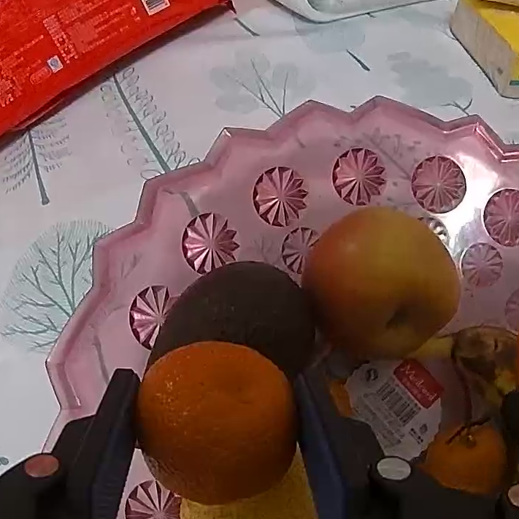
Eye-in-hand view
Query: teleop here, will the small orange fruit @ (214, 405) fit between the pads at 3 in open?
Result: yes
